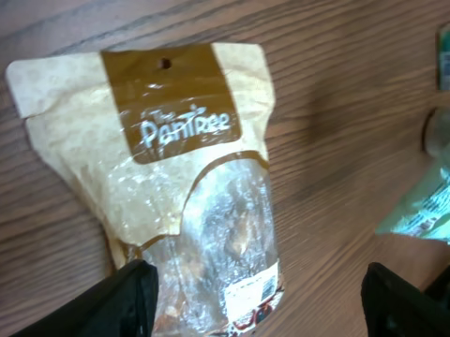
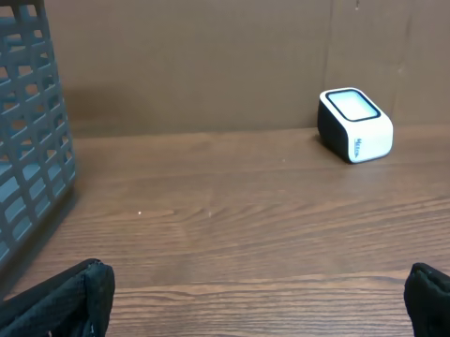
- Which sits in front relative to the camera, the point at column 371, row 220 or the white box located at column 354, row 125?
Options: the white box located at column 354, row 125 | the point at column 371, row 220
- the point at column 371, row 220
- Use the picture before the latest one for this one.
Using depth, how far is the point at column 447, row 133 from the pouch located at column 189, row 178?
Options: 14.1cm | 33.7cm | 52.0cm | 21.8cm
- 33.7cm
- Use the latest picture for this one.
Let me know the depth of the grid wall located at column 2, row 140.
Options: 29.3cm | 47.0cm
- 29.3cm
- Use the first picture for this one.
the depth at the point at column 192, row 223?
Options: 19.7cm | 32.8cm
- 19.7cm
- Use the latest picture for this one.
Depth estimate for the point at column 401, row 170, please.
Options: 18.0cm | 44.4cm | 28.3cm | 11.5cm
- 44.4cm
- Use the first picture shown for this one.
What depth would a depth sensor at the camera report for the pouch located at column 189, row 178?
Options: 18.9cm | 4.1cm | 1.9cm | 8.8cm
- 18.9cm
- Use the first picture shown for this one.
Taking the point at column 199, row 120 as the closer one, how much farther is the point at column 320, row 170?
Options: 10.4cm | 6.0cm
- 10.4cm
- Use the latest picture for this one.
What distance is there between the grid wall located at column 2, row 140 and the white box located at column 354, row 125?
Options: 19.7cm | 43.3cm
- 43.3cm
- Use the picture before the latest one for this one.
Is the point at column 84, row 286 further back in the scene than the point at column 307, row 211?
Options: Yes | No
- No
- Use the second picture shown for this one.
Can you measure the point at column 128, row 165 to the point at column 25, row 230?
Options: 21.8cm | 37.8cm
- 21.8cm
